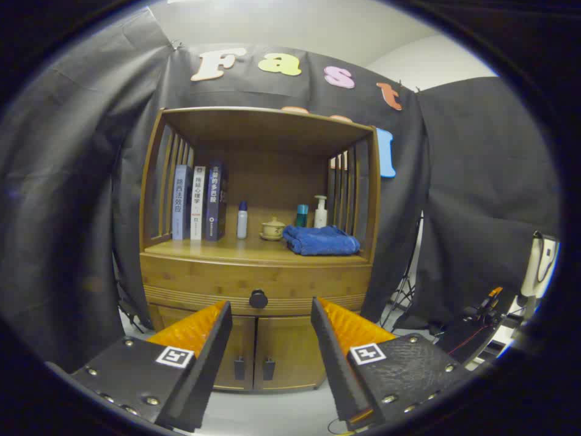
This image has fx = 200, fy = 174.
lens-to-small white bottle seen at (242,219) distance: 26 inches
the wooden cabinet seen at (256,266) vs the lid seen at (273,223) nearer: The wooden cabinet
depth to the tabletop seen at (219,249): 19 inches
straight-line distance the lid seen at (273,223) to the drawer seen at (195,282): 14 inches
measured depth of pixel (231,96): 29 inches
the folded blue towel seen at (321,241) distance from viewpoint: 19 inches
